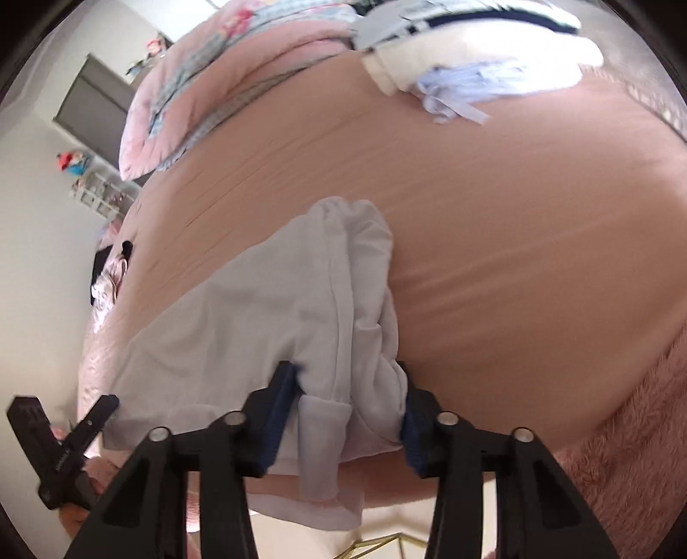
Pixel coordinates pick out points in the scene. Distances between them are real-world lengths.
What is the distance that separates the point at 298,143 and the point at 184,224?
0.238m

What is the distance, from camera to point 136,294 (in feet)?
1.272

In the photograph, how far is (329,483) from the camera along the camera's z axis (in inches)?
3.55

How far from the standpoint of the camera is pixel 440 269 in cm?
13.7

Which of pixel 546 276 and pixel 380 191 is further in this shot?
pixel 380 191

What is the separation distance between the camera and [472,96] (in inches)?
6.39

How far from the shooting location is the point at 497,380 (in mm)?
102

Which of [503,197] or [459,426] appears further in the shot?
[503,197]

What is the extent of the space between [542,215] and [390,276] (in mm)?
101

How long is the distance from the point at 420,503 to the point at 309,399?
7.8 centimetres

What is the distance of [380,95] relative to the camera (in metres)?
0.252

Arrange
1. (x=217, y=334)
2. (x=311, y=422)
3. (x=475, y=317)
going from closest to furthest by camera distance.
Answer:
(x=311, y=422) < (x=475, y=317) < (x=217, y=334)

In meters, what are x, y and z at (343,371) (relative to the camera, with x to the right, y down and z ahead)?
(0.000, 0.027, 0.096)

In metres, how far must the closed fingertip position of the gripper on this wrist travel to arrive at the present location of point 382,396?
0.039

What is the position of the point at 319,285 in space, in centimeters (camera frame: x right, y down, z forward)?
(-1.2, -0.6, 12.2)

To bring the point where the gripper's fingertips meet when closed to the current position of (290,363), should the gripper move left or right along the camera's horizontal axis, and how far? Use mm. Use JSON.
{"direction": "left", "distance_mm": 24}

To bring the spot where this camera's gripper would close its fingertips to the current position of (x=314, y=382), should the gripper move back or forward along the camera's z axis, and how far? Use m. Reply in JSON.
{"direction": "back", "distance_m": 0.032}

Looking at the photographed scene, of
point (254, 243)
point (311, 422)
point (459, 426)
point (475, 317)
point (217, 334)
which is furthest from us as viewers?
point (254, 243)

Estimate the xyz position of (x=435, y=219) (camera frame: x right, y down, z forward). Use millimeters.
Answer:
(56, -48, 150)

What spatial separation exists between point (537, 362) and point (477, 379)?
3.1 cm

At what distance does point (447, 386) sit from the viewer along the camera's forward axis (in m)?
0.112

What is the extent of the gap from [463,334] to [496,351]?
19mm

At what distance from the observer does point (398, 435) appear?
0.087m

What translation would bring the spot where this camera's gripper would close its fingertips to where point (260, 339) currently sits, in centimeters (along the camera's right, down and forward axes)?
(-5.0, -1.3, 1.9)

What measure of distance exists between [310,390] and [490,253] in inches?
4.44

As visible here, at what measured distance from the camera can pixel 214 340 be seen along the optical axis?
0.175 meters
